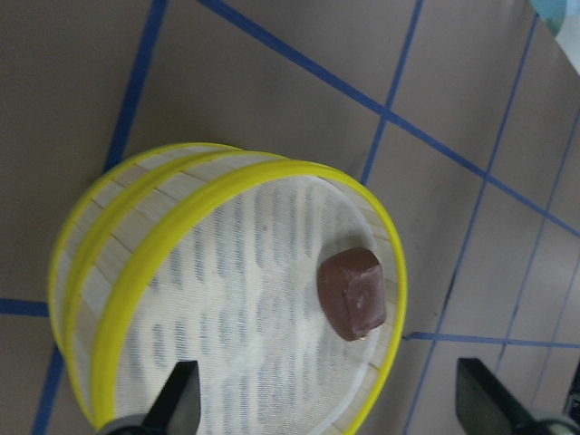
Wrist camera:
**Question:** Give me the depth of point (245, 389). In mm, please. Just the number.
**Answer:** 290

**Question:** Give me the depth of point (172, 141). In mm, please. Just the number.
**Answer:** 308

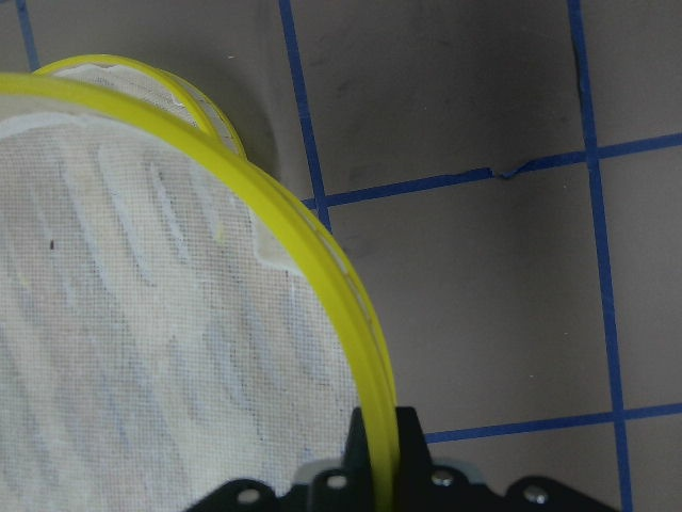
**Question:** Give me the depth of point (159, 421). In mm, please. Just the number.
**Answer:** 170

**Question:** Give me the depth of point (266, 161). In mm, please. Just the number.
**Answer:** 449

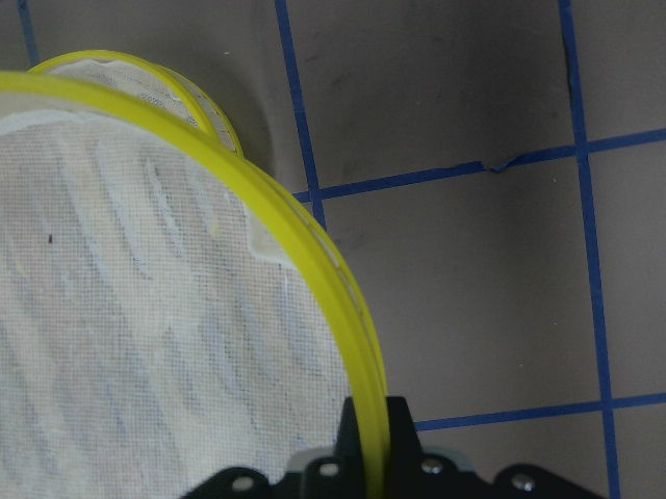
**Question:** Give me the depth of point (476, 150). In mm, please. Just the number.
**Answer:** 426

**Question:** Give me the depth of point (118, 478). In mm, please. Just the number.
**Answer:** 173

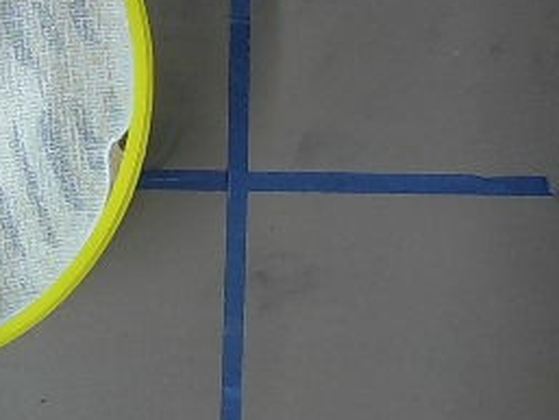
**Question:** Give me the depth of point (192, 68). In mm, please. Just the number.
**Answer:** 485

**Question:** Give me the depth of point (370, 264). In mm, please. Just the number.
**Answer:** 502

